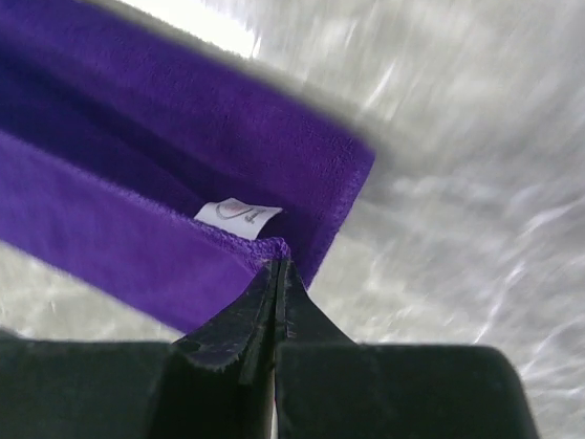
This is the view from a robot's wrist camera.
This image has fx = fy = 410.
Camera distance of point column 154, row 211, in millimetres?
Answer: About 226 mm.
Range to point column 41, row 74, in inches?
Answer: About 7.9 in.
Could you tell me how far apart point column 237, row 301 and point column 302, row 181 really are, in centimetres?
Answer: About 10.1 cm.
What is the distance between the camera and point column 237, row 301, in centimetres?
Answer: About 10.4 cm.
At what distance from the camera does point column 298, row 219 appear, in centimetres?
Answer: About 20.2 cm.
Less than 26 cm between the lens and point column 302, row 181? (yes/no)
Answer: Yes.
